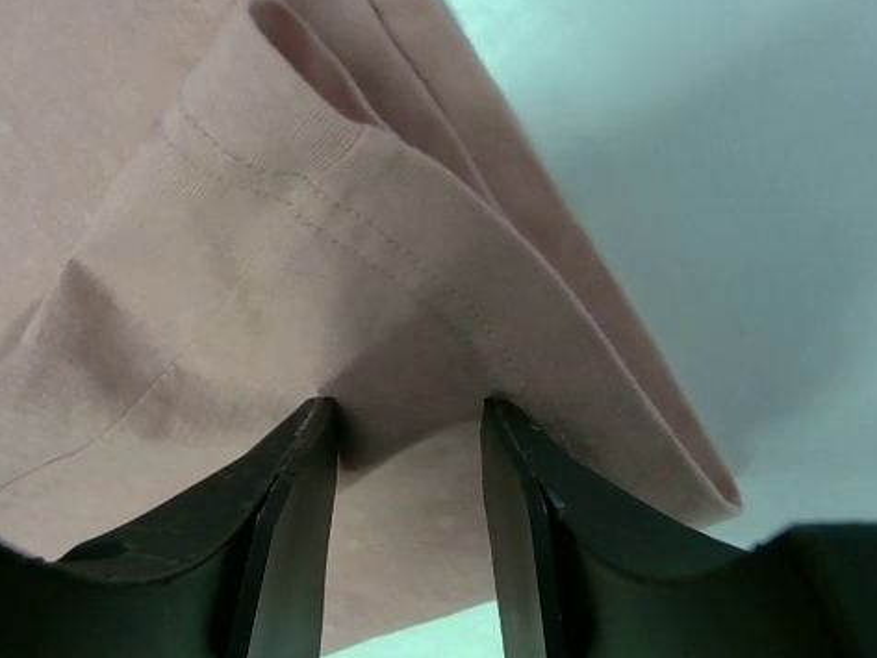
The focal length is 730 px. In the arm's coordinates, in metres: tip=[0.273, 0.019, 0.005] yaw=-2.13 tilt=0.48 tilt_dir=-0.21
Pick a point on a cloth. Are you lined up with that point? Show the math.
Cloth: pixel (177, 169)
Spot straight below the gripper: (408, 413)
Offset right in the image ≈ -0.044 m
Offset up in the image ≈ 0.049 m
Image right, in the arm's axes = (cos(yaw), sin(yaw)) = (cos(-2.13), sin(-2.13)) = (-0.531, -0.848)
Image up, in the arm's axes = (-sin(yaw), cos(yaw)) = (0.848, -0.531)
Move = offset right × image right + offset up × image up = -0.044 × (-0.531, -0.848) + 0.049 × (0.848, -0.531) = (0.065, 0.011) m
Goal = tip + move = (0.273, 0.019) + (0.065, 0.011) = (0.338, 0.030) m
Distance to move = √(0.065² + 0.011²) = 0.066 m
Lined up (within 0.02 m)? 0.066 ≥ 0.02, so no
